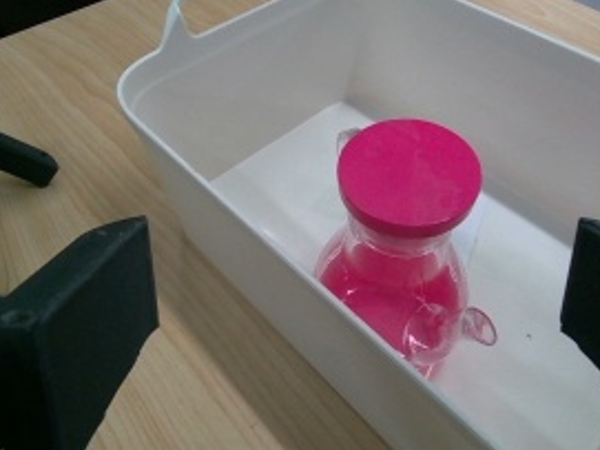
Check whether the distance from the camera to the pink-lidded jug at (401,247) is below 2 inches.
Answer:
No.
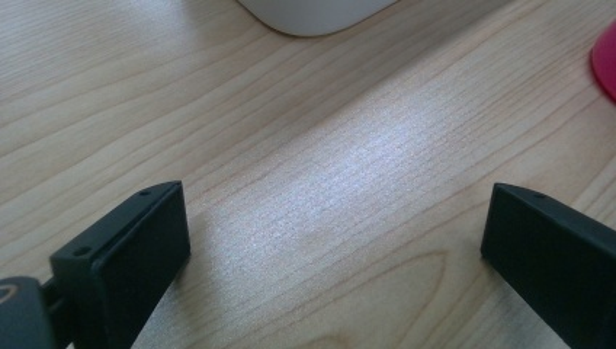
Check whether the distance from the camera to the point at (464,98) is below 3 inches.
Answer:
No.
